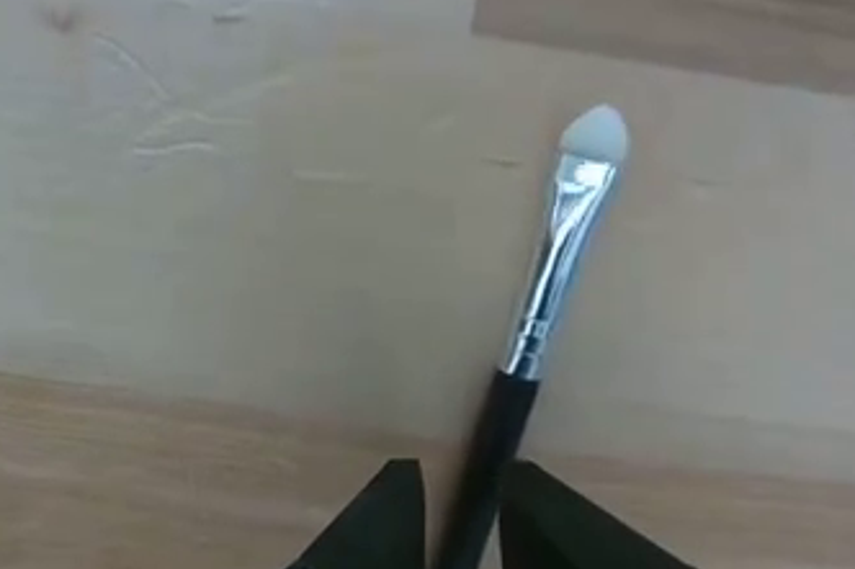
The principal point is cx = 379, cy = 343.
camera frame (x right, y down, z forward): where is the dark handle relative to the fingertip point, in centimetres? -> 0.7, -1.0, 0.9
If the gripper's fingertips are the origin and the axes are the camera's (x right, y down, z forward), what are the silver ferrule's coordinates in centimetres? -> 1.7, -4.0, 0.4
